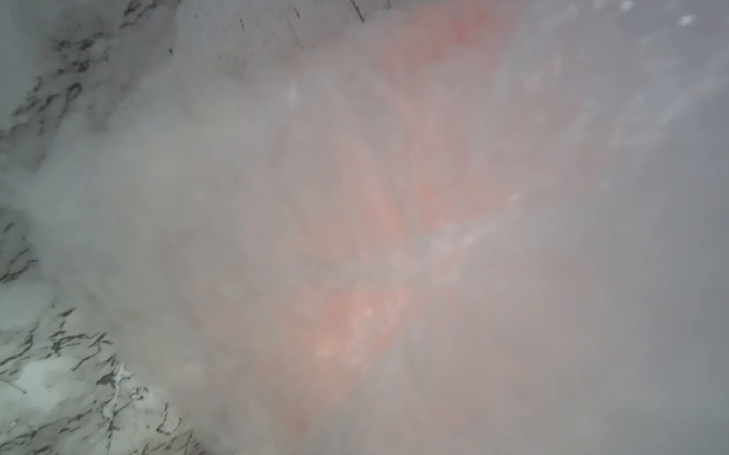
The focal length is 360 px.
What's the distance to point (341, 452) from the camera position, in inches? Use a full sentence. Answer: The camera is separated from point (341, 452) by 5.9 inches.
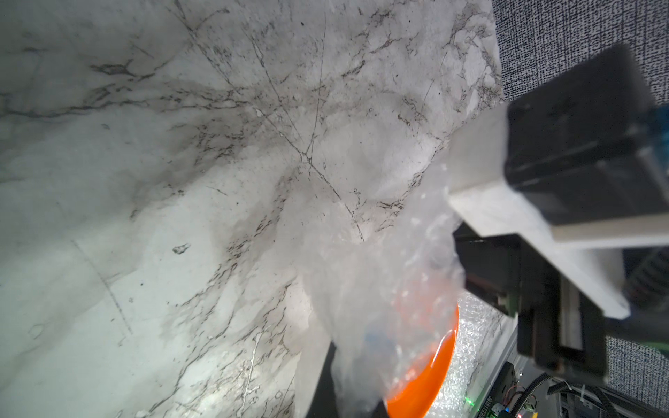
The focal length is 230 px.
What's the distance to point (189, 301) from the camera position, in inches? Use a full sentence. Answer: The camera is separated from point (189, 301) by 5.5 inches.
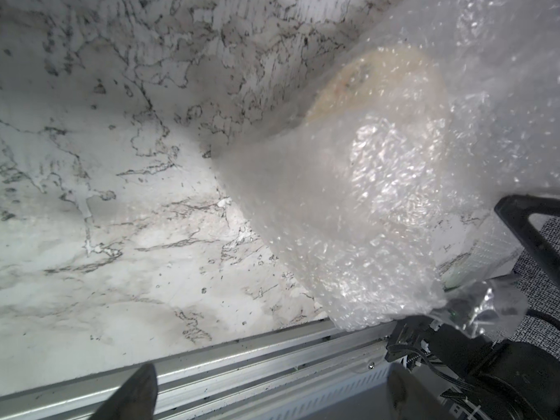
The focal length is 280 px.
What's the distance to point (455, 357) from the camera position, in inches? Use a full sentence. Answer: The camera is separated from point (455, 357) by 14.2 inches.
